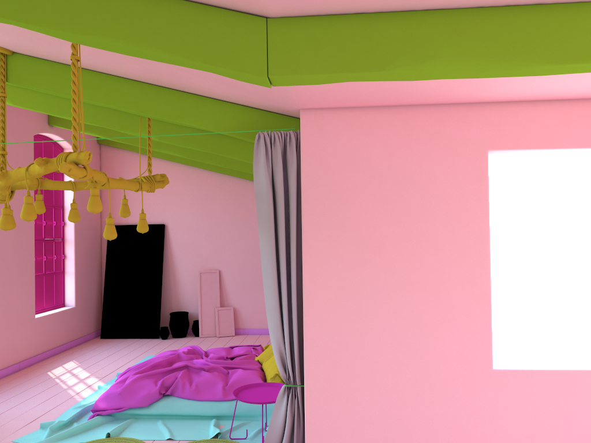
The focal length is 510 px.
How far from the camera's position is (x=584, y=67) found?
2.22 meters

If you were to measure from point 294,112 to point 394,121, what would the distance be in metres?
0.81

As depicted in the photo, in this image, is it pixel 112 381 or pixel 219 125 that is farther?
pixel 112 381

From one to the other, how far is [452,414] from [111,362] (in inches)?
230

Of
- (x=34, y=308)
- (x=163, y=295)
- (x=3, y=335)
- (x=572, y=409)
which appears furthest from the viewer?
(x=163, y=295)

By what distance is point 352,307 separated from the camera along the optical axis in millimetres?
3920

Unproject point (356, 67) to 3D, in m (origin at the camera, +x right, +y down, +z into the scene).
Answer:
(0.27, -0.70, 2.25)

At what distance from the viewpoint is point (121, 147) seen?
1019 centimetres

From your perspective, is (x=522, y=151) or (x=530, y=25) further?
(x=522, y=151)

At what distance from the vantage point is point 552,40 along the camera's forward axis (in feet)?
7.16

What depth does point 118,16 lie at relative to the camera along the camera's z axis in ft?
7.69

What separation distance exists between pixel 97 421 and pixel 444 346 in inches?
145

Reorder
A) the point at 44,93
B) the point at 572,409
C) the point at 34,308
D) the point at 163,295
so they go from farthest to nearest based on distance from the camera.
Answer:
the point at 163,295
the point at 34,308
the point at 44,93
the point at 572,409

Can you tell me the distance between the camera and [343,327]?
3925 millimetres

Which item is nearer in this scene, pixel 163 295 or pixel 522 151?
pixel 522 151

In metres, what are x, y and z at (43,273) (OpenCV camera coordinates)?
(-4.27, 0.77, 8.67)

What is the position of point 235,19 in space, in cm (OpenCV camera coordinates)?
(-27, -93, 230)

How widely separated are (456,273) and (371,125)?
1.30 m

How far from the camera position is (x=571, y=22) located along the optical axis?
2178 millimetres

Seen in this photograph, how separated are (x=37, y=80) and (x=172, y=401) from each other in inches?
136

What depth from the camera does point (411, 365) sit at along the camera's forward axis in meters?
3.88

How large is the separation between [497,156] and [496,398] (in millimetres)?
1860

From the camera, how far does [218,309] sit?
9.94 metres
